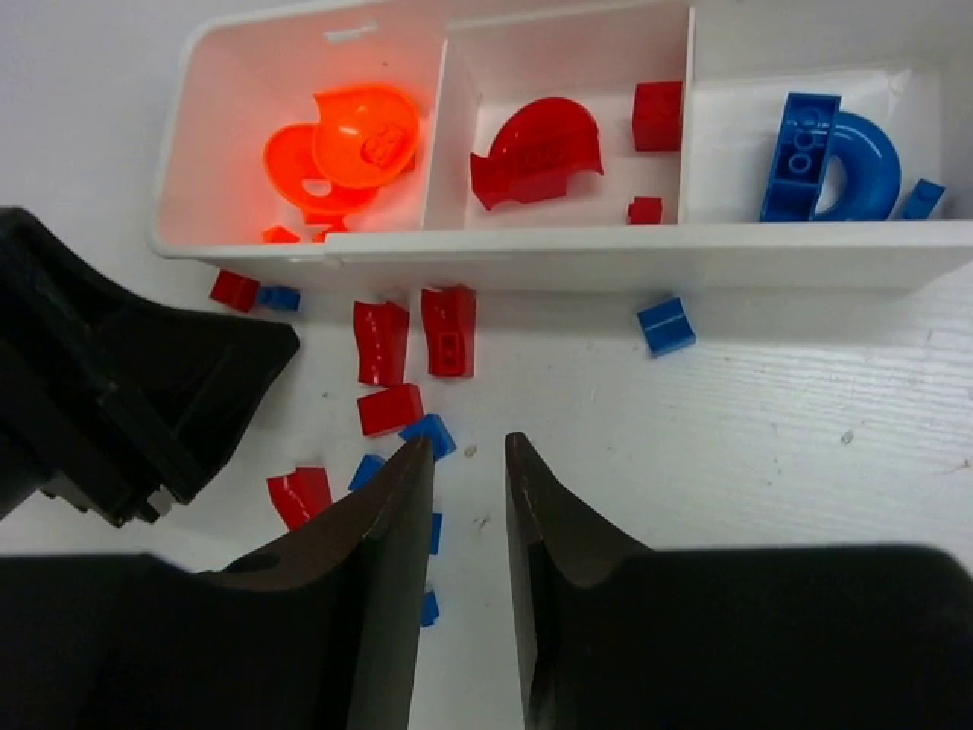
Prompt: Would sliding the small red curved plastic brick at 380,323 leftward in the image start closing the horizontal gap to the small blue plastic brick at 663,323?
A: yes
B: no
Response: B: no

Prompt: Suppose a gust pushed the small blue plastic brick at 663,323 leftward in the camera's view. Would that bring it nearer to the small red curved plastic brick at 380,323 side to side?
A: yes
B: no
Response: A: yes

